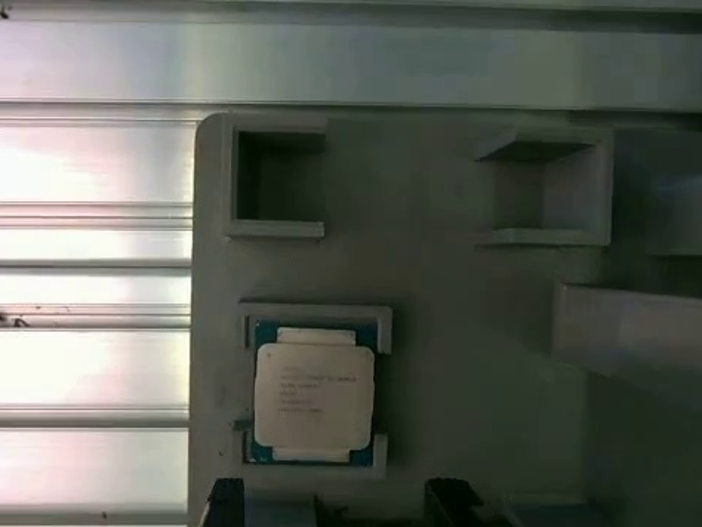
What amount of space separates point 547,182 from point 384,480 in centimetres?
13.1

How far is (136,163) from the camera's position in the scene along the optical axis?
222 millimetres

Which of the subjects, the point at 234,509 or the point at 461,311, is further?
the point at 461,311

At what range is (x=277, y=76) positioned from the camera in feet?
0.747

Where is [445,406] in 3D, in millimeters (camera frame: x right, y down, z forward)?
(36, 56, 232)

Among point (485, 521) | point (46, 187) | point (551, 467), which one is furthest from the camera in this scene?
point (551, 467)

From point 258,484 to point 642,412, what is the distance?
0.155m

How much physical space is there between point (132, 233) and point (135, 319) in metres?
0.034

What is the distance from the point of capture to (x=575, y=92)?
242 mm

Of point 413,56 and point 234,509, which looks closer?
point 234,509

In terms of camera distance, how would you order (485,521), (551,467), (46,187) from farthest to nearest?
(551,467)
(46,187)
(485,521)

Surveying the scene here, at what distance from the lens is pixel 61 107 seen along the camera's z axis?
0.721ft

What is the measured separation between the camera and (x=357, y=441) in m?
0.214

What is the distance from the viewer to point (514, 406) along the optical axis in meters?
0.236

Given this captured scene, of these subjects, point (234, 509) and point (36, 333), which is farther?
point (36, 333)

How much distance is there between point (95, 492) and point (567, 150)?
0.219 m

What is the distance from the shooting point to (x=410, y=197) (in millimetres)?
228

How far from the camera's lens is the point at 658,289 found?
241mm

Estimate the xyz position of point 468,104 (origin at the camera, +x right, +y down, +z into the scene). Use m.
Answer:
(0.046, -0.063, 0.237)

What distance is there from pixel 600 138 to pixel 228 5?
14.4cm

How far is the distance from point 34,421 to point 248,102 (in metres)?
0.152

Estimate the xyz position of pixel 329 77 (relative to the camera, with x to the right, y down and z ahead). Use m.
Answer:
(-0.009, -0.072, 0.230)

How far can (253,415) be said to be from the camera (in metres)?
0.210
